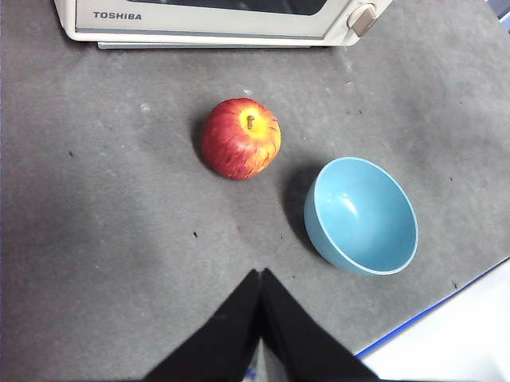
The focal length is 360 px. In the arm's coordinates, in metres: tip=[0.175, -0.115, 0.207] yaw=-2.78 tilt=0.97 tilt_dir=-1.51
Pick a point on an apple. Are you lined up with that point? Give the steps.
Apple: at (241, 137)
Going straight down, the gripper lands at: (163, 354)
Error right in the image ≈ 0.033 m
Error up in the image ≈ 0.170 m
Image right, in the arm's axes = (cos(yaw), sin(yaw)) = (cos(-2.78), sin(-2.78)) = (-0.935, -0.354)
Image up, in the arm's axes = (-sin(yaw), cos(yaw)) = (0.354, -0.935)
Move = error right * image right + error up * image up = 0.033 * (-0.935, -0.354) + 0.170 * (0.354, -0.935) = (0.029, -0.171) m
Goal = tip + move = (0.175, -0.115) + (0.029, -0.171) = (0.204, -0.286) m
Length of the move = sqrt(0.029^2 + (-0.171)^2) = 0.173 m
Lined up (within 0.02 m)? 0.173 >= 0.02, so no
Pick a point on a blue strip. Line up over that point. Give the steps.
Blue strip: at (379, 342)
Going straight down, the gripper lands at: (163, 354)
Error right in the image ≈ 0.211 m
Error up in the image ≈ 0.022 m
Image right, in the arm's axes = (cos(yaw), sin(yaw)) = (cos(-2.78), sin(-2.78)) = (-0.935, -0.354)
Image up, in the arm's axes = (-sin(yaw), cos(yaw)) = (0.354, -0.935)
Move = error right * image right + error up * image up = 0.211 * (-0.935, -0.354) + 0.022 * (0.354, -0.935) = (-0.189, -0.095) m
Goal = tip + move = (0.175, -0.115) + (-0.189, -0.095) = (-0.014, -0.210) m
Length of the move = sqrt((-0.189)^2 + (-0.095)^2) = 0.212 m
Lined up before the move (within 0.02 m)? 0.212 >= 0.02, so no
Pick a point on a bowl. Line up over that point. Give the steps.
Bowl: at (360, 218)
Going straight down, the gripper lands at: (163, 354)
Error right in the image ≈ 0.197 m
Error up in the image ≈ 0.148 m
Image right, in the arm's axes = (cos(yaw), sin(yaw)) = (cos(-2.78), sin(-2.78)) = (-0.935, -0.354)
Image up, in the arm's axes = (-sin(yaw), cos(yaw)) = (0.354, -0.935)
Move = error right * image right + error up * image up = 0.197 * (-0.935, -0.354) + 0.148 * (0.354, -0.935) = (-0.132, -0.208) m
Goal = tip + move = (0.175, -0.115) + (-0.132, -0.208) = (0.043, -0.323) m
Length of the move = sqrt((-0.132)^2 + (-0.208)^2) = 0.246 m
Lined up before the move (within 0.02 m)? 0.246 >= 0.02, so no
